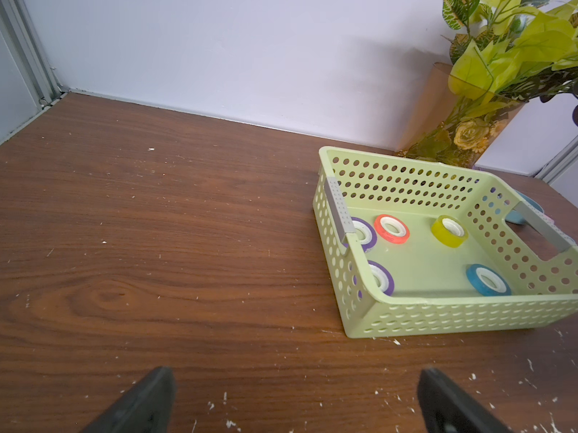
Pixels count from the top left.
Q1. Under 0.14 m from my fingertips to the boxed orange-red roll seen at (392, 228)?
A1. nope

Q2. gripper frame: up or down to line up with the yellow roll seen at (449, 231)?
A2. down

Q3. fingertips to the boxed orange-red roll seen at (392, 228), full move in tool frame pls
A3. 0.144 m right, then 0.077 m down, then 0.268 m forward

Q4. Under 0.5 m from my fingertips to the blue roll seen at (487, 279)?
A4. yep

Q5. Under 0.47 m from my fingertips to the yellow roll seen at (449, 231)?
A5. yep

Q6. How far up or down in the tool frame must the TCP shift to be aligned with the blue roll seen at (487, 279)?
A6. 0.123 m down

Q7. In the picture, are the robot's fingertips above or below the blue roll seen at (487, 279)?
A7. below

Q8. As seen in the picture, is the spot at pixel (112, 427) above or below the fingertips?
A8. below

